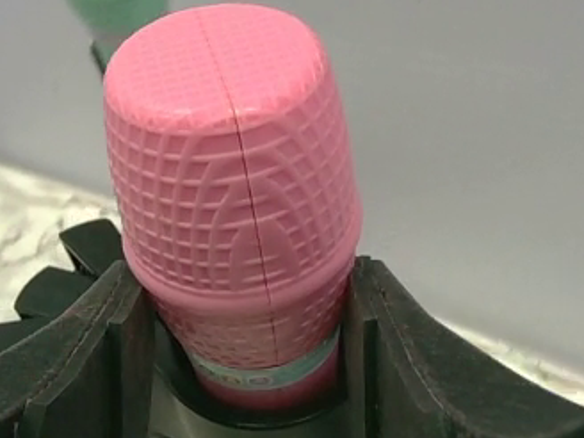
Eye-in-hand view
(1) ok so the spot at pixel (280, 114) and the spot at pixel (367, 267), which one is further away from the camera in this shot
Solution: spot at pixel (367, 267)
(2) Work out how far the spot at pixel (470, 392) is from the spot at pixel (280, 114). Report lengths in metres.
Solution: 0.047
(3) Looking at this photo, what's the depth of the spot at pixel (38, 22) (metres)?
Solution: 0.552
